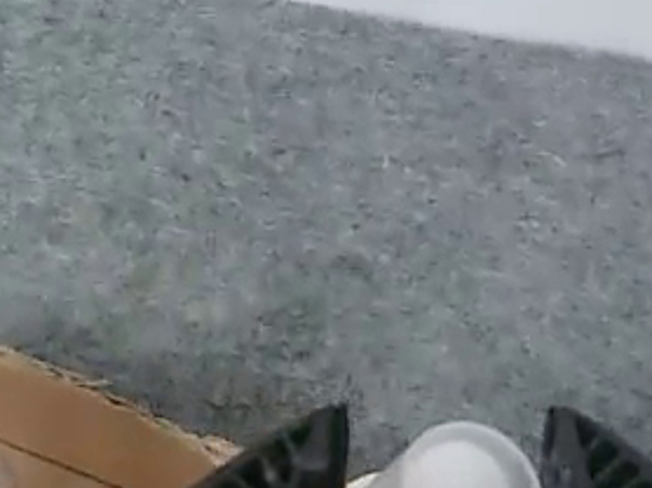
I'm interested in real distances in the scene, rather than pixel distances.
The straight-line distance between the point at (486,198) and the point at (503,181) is 0.01 m.
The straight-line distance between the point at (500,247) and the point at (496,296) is 0.02 m.
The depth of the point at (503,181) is 0.35 m.
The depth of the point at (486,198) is 0.34 m.
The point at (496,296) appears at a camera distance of 0.33 m.
